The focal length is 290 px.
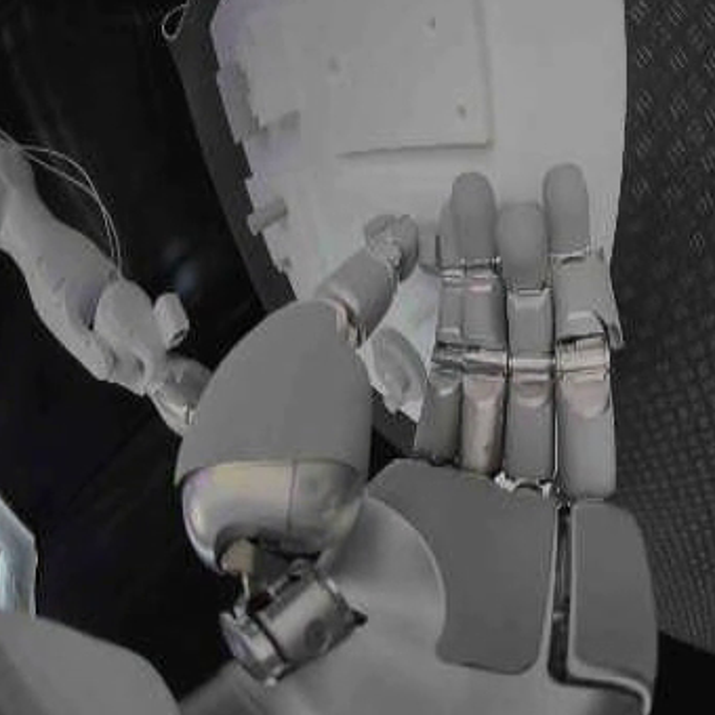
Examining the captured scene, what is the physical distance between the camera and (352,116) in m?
0.13

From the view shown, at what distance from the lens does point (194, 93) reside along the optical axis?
0.41m

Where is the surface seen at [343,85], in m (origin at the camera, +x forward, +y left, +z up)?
(0.124, 0.012, 0.116)

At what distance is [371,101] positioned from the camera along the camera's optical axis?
0.12m

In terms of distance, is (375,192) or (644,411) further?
(375,192)

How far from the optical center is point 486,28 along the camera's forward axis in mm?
65

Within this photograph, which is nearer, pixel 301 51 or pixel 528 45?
pixel 528 45

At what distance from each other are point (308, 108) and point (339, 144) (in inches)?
1.74

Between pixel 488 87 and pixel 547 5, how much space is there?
0.112 feet

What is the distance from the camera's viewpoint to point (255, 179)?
0.999ft

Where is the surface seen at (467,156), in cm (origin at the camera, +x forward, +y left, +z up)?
(10.2, -4.6, 6.9)

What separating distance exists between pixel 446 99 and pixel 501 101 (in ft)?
0.07

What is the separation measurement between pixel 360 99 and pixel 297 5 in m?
0.08

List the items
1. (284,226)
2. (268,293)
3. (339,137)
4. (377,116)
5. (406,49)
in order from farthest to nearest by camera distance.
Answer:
(268,293), (284,226), (339,137), (377,116), (406,49)

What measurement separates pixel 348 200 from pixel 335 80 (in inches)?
2.68

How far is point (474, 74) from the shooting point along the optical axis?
0.07 m

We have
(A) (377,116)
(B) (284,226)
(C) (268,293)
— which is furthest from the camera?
(C) (268,293)

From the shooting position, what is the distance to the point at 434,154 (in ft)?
0.38

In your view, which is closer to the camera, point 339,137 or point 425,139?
point 425,139

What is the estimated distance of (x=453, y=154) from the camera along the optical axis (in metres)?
0.11

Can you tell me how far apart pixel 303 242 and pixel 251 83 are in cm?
13.0

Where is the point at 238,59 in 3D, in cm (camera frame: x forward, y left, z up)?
(18.8, 11.9, 20.7)

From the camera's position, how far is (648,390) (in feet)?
0.29
